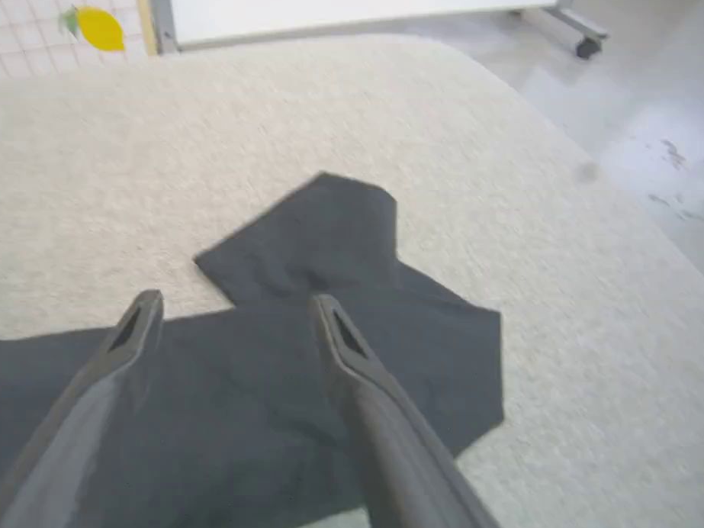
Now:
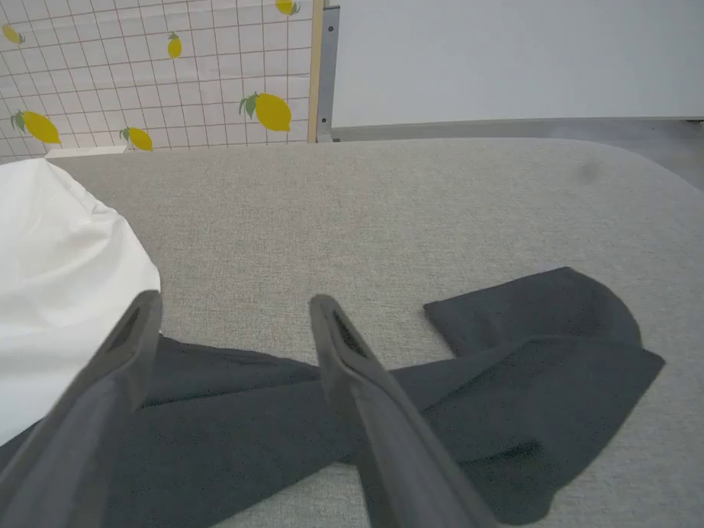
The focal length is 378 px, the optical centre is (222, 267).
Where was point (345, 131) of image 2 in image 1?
[194, 45]
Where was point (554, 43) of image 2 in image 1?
out of view
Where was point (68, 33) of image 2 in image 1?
out of view
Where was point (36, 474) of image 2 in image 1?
on the gripper
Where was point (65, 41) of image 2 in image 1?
out of view
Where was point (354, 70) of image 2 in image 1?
out of view
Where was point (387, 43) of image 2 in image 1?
out of view
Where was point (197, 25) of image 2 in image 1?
out of view
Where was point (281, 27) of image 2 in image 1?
out of view
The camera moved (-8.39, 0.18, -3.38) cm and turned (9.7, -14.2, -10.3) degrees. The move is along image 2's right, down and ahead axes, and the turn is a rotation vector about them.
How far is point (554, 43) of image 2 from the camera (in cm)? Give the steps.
Match in image 1: out of view, so can't triangulate
Depth: about 83.6 cm
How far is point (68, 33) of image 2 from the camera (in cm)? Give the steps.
Match in image 1: out of view, so can't triangulate
Depth: about 79.3 cm
